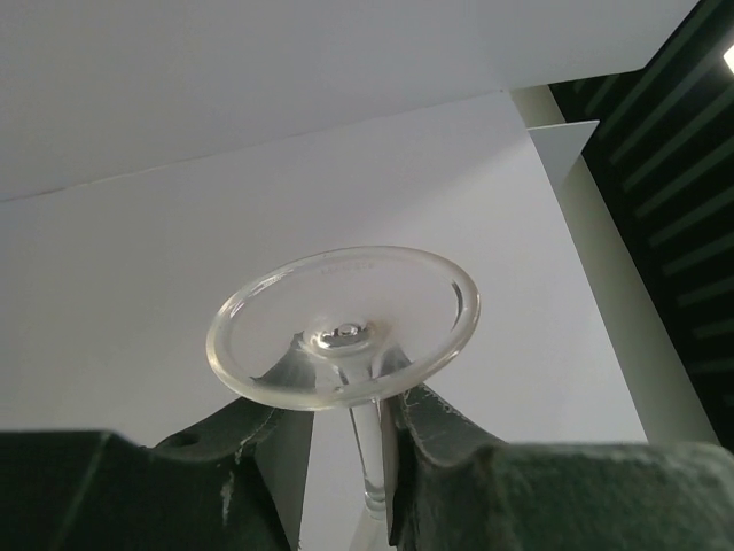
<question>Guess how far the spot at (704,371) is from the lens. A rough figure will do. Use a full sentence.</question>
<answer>Looking through the camera, the spot at (704,371) is about 77 in away.</answer>
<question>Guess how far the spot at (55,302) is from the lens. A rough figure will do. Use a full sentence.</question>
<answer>Looking through the camera, the spot at (55,302) is about 26 in away.</answer>
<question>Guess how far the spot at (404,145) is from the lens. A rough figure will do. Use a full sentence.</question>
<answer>Looking through the camera, the spot at (404,145) is about 30 in away.</answer>
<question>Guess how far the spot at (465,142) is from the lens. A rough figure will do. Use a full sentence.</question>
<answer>Looking through the camera, the spot at (465,142) is about 31 in away.</answer>
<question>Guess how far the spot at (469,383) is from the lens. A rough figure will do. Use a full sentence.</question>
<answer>Looking through the camera, the spot at (469,383) is about 26 in away.</answer>
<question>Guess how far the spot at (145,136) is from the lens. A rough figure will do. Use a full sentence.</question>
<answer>Looking through the camera, the spot at (145,136) is about 26 in away.</answer>
